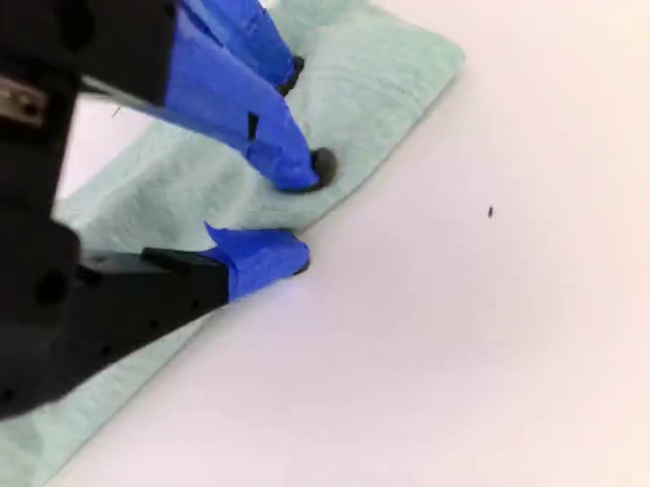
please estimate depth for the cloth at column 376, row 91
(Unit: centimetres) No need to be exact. Roughly 16cm from the viewpoint.
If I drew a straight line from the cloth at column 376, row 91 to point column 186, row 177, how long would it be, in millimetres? I get 78mm.
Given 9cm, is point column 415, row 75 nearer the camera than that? No.
